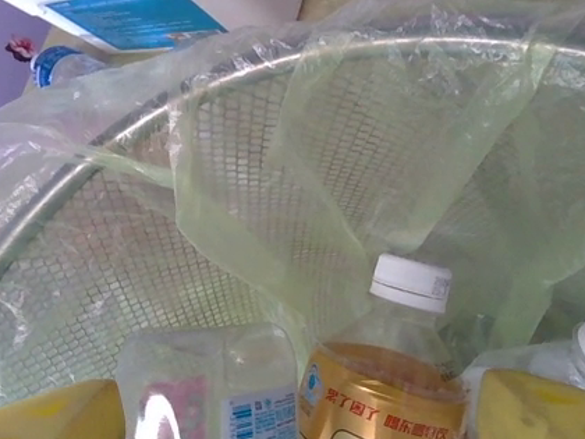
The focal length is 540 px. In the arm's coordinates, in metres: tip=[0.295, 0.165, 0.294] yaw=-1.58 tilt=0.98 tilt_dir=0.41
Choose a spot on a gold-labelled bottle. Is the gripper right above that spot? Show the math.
Gold-labelled bottle: at (382, 410)
Where the gripper would land: (465, 412)
Offset right in the picture ≈ -0.028 m
Offset up in the picture ≈ 0.002 m
Picture right, in the arm's axes = (cos(yaw), sin(yaw)) = (cos(-1.58), sin(-1.58)) = (-0.009, -1.000)
Picture up, in the arm's axes = (-sin(yaw), cos(yaw)) = (1.000, -0.009)
Move = offset right · picture right + offset up · picture up = -0.028 · (-0.009, -1.000) + 0.002 · (1.000, -0.009) = (0.002, 0.028) m
Target = tip + move = (0.295, 0.165) + (0.002, 0.028) = (0.297, 0.193) m
Distance to move = √(0.002² + 0.028²) = 0.028 m
Lined up (within 0.02 m)? 0.028 ≥ 0.02, so no
